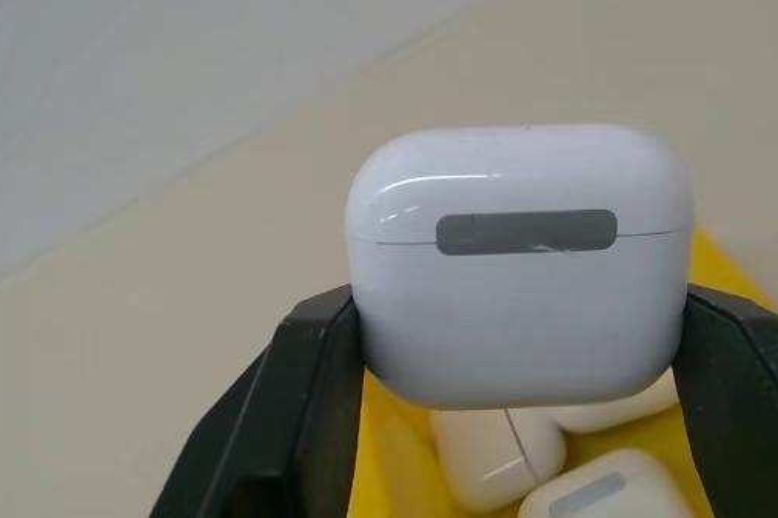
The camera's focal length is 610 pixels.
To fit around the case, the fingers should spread 5 cm.
